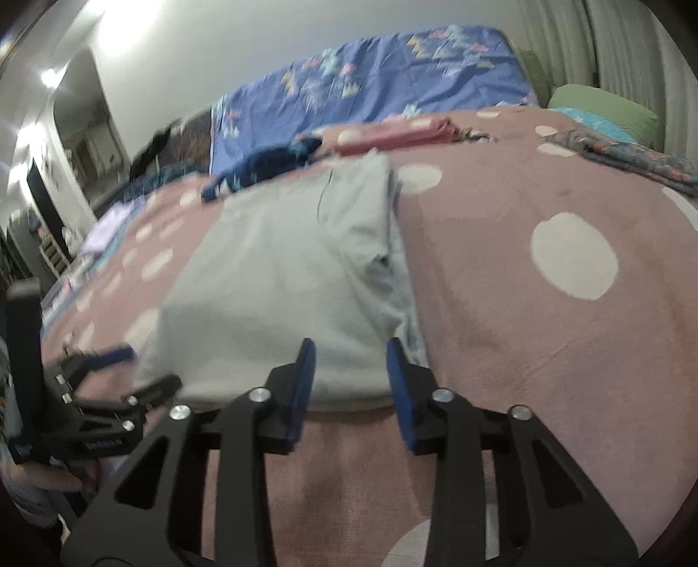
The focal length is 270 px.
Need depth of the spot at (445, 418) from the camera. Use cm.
6.7
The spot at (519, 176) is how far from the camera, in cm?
20.4
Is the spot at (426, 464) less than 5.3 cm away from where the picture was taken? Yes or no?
No
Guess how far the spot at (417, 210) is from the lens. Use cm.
22.0
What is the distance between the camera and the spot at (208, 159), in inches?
45.3
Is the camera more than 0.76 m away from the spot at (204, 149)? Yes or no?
Yes
